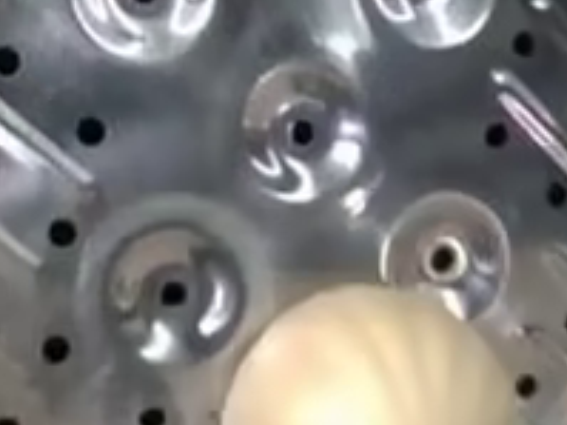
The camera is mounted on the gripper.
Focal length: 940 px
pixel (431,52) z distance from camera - 24.4 cm
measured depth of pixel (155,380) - 23.8 cm
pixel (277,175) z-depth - 23.8 cm
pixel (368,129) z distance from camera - 24.2 cm
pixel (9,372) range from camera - 22.5 cm
